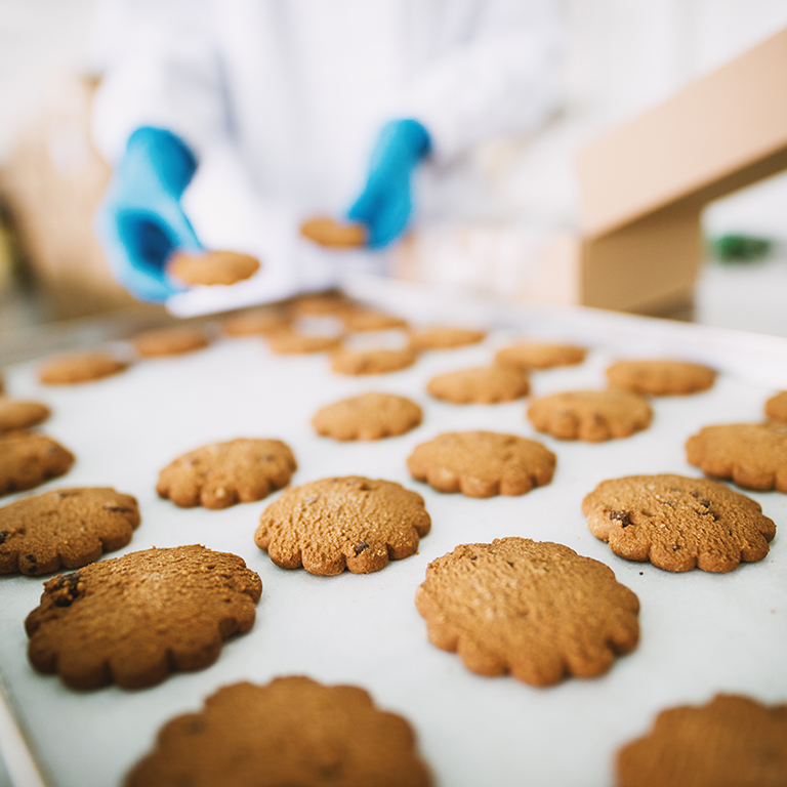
Prompt: Where along the depth axis is the blue latex glove at (147, 212), counting from the camera? Give it in mm. Number only.
Response: 692

Prompt: Where along the depth axis is the point at (58, 606), counting from the camera? Give it in mm. Number only.
Response: 357

Prompt: Where along the depth axis is the point at (716, 590), counting from the camera? Give it in mm. Number only.
Response: 354

Prompt: Where along the depth axis is the point at (289, 355), counting from the camera? Give it in mm. Number only.
Response: 659

Prompt: Where along the depth axis is the point at (181, 56), counting from the camera? Give it in mm. Number only.
Response: 705

Prompt: What distance separates the point at (181, 56) from the blue latex glove at (147, 212)? Give it in mm. Number only.
Response: 142

